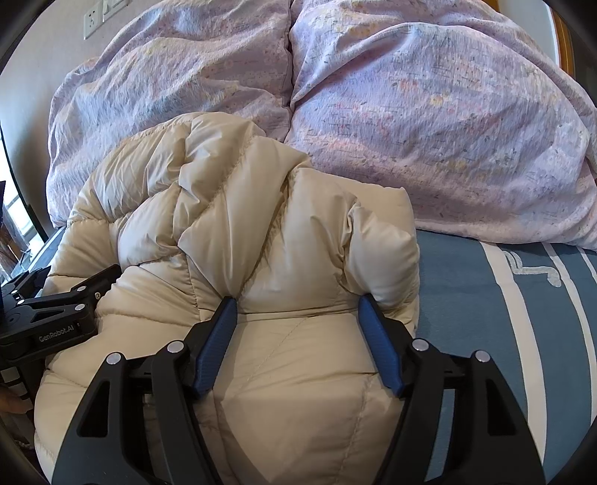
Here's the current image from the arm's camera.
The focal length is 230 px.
Q1. How far away from the viewer does the spot at pixel (207,334) sit? A rough figure will do.
A1. Estimated at 8 cm.

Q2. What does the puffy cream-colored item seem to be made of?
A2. Quilted, padded fabric

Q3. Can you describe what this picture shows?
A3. Black gripper jaws with blue pads are positioned at a puffy beige quilted item lying on blue-and-white bedding, with pale lavender patterned fabric behind it.

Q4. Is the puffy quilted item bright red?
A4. No, it's beige.

Q5. What distance is the bed near (485,298) from the camera at? A rough figure will do.
A5. About 14 cm from the camera.

